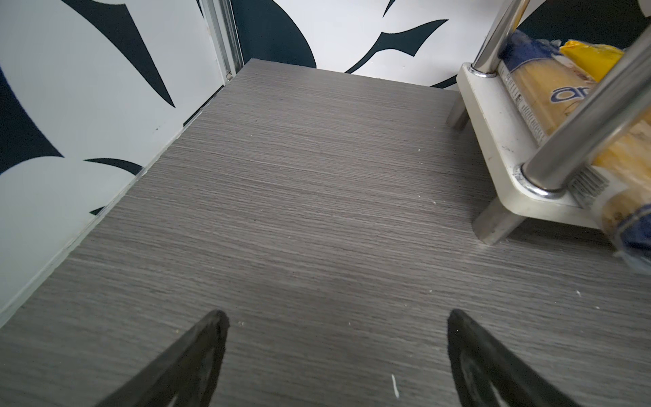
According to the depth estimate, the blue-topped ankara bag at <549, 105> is 7 inches from the camera.
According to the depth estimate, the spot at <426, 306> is 6 inches from the camera.
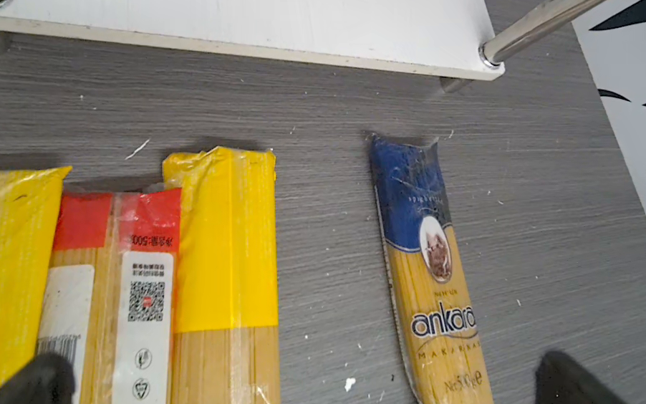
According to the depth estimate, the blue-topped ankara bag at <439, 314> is 17 inches from the camera.
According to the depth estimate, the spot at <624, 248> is 26 inches from the camera.
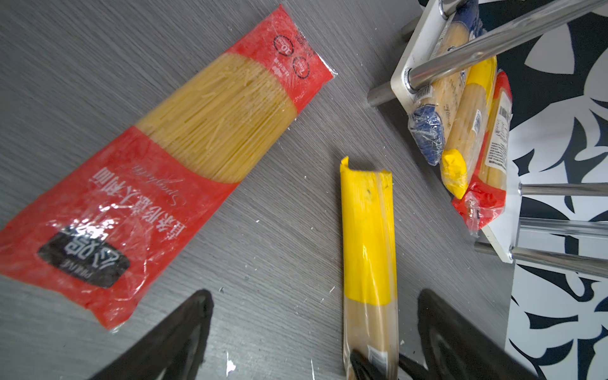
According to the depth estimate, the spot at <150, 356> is 3 inches from the camera.
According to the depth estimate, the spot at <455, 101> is 11 inches from the camera.
